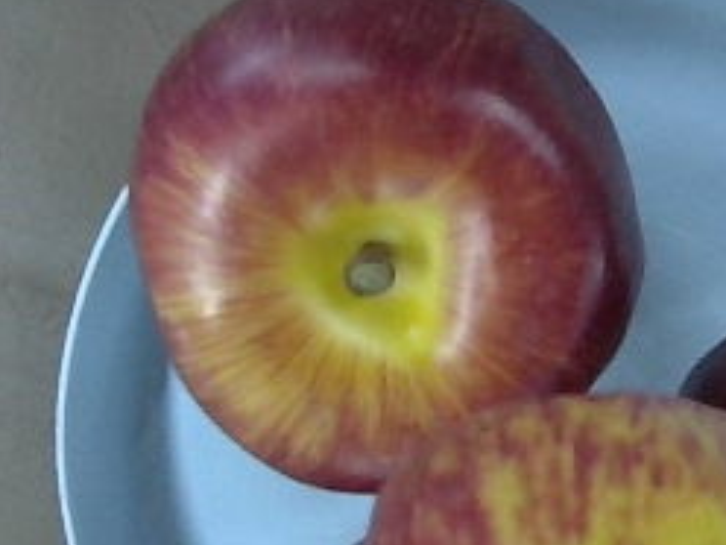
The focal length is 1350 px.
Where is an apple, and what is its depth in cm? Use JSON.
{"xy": [382, 186], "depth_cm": 18.1}
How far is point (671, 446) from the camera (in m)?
0.123
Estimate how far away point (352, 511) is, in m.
0.255
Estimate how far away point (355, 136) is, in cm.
18.0
